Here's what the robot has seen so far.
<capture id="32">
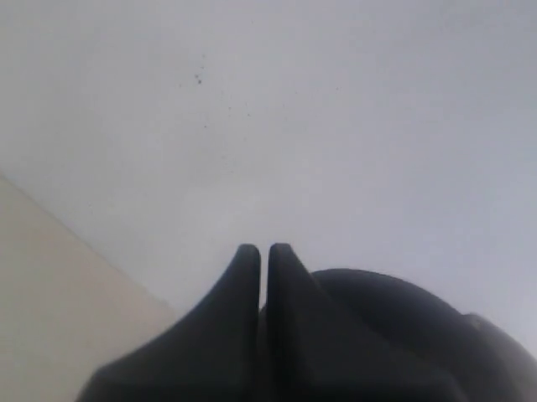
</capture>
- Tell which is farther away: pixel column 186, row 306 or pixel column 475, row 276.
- pixel column 186, row 306
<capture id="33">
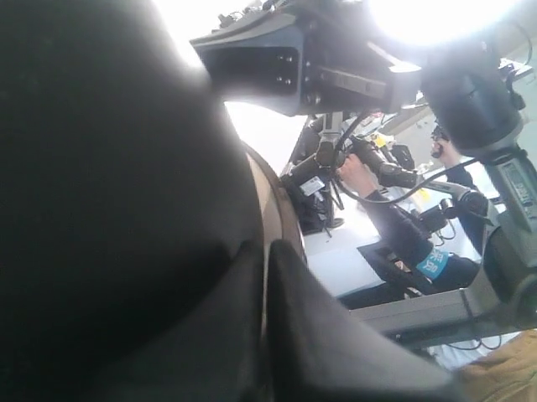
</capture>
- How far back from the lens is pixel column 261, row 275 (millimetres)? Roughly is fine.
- 103 millimetres
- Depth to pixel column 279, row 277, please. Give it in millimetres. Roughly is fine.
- 95 millimetres
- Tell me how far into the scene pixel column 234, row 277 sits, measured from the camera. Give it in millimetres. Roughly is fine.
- 93 millimetres
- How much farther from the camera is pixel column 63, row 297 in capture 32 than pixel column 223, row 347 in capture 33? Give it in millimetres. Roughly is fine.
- 498 millimetres
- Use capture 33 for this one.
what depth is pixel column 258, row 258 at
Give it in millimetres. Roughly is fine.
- 105 millimetres
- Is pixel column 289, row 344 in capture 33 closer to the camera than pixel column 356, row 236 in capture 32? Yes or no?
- yes
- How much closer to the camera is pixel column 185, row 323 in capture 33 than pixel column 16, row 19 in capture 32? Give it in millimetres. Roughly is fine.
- 454 millimetres
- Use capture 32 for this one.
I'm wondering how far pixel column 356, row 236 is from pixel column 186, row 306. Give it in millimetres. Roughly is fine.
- 358 millimetres
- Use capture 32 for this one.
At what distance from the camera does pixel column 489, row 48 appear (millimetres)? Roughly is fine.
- 586 millimetres
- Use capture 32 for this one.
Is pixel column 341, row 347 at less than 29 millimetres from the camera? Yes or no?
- no
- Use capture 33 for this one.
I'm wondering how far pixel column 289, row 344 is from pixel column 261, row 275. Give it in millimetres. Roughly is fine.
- 33 millimetres
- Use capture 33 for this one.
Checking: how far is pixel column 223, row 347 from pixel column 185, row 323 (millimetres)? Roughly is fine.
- 11 millimetres
